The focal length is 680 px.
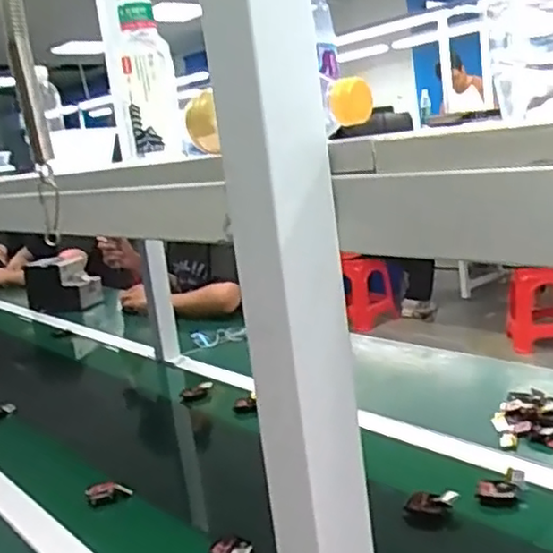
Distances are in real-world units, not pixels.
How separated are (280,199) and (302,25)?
8.5 cm

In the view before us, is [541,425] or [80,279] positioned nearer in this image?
[541,425]

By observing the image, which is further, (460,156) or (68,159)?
(68,159)

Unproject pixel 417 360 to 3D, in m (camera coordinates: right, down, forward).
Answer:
(0.246, 0.146, 1.182)

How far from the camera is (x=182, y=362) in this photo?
1.369 m

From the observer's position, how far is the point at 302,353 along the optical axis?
342 millimetres

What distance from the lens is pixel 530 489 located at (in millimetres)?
752

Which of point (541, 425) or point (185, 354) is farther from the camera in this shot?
point (185, 354)

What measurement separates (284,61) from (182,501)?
1.221 metres

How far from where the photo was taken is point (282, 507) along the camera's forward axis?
1.245 feet

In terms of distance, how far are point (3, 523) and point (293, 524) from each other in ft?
1.976

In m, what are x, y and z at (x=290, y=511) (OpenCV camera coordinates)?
(0.008, 0.127, 0.372)

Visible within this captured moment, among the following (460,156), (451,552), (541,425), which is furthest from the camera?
(541,425)

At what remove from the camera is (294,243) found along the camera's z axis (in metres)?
0.333

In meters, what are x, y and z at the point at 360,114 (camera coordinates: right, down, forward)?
(0.073, -0.142, 0.587)

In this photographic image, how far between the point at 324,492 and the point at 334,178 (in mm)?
164

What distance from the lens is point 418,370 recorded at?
3.758 ft

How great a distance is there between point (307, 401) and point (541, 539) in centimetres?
46.9

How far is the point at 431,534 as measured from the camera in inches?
29.21

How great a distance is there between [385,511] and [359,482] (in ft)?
1.423

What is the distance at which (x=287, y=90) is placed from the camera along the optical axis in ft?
1.060

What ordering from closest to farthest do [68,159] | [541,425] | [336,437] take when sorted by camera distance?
[336,437] → [541,425] → [68,159]

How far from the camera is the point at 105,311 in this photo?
6.434ft
